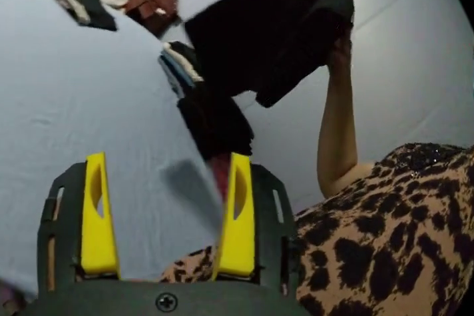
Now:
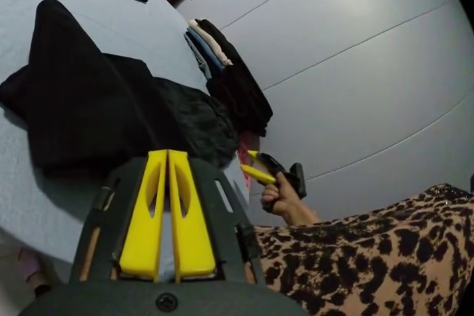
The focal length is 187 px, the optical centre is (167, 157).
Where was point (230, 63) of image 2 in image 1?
[200, 80]
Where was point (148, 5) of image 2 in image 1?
[119, 34]
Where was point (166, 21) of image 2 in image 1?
[140, 48]
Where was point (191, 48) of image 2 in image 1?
[164, 71]
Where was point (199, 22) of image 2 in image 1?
[172, 44]
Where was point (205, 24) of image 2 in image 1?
[177, 45]
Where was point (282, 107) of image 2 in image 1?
[266, 121]
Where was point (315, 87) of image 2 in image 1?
[299, 95]
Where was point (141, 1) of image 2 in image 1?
[110, 30]
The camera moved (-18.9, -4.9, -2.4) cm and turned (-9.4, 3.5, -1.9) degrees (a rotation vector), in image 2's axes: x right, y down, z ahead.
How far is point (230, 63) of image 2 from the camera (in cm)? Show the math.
Match in image 1: (200, 80)
Lens distortion: too large to triangulate
Depth by eye ≈ 84.9 cm
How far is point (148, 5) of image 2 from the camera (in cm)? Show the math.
Match in image 1: (119, 34)
Lens distortion: too large to triangulate
Depth by eye ≈ 77.1 cm
